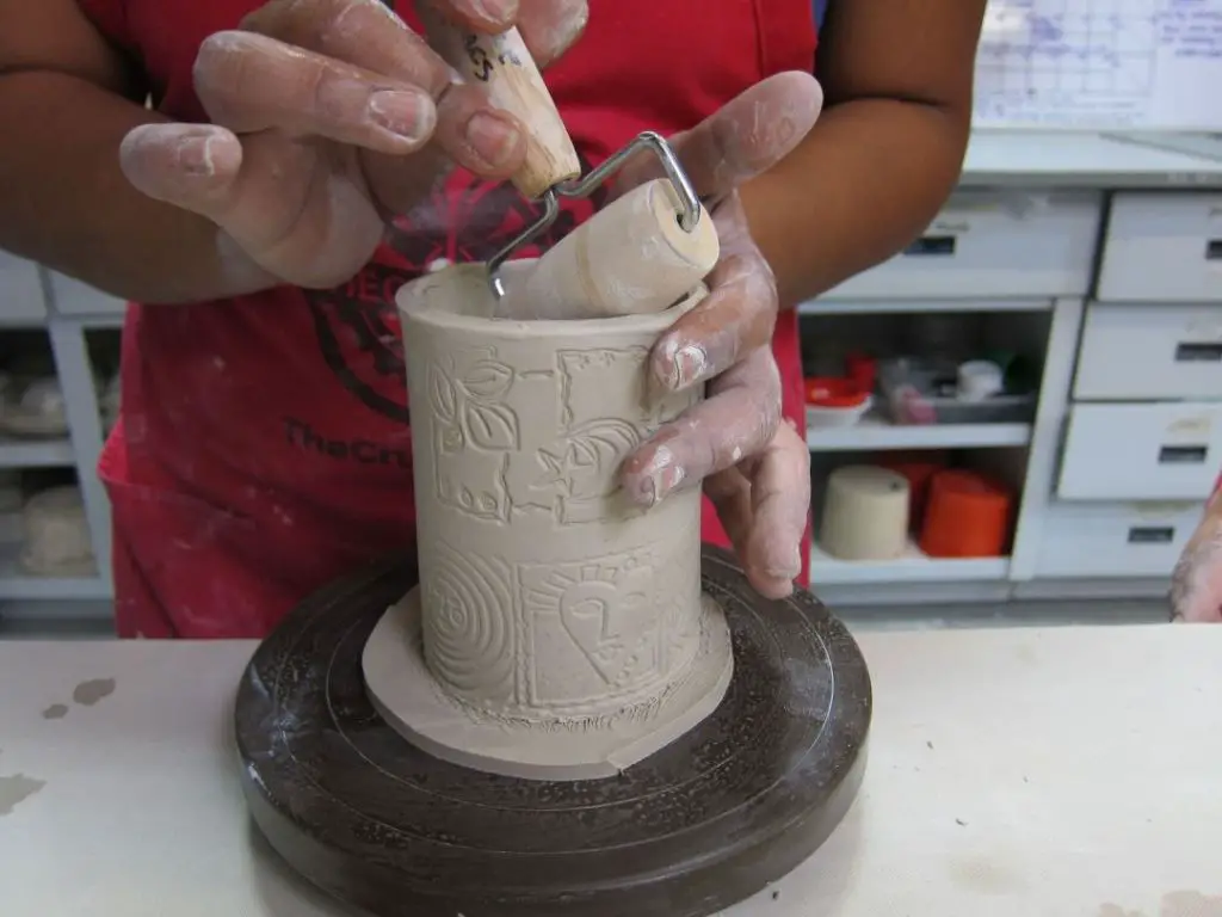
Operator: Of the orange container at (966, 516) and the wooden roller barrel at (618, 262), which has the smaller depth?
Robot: The wooden roller barrel, I think.
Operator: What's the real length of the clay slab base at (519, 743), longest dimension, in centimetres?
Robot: 11.0 cm.
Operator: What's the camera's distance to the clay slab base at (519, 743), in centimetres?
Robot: Around 51.3 cm.
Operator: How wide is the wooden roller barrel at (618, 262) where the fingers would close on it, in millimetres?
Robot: I'd say 34 mm.
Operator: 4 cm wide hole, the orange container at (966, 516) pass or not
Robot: No
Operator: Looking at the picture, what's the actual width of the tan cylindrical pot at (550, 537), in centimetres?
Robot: Somewhere near 9.1 cm.
